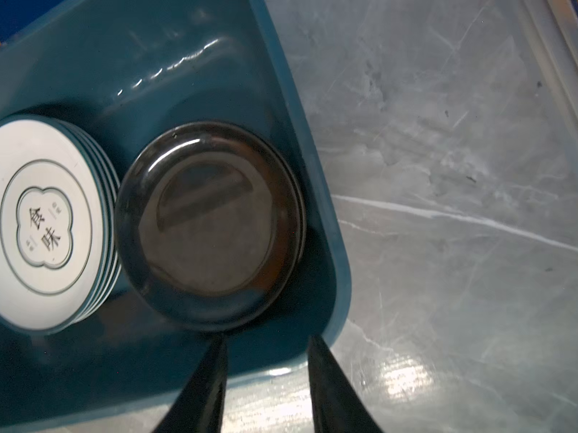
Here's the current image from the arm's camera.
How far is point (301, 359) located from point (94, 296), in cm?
17.8

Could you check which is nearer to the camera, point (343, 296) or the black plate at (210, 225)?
point (343, 296)

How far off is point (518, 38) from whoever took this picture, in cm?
18.0

